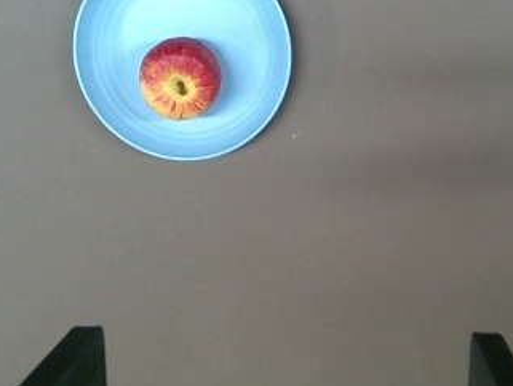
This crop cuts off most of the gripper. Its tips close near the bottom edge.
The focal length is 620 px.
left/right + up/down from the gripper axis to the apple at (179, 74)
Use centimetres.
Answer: left: 11.7; up: 8.0
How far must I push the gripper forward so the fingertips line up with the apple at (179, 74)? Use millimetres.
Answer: 374
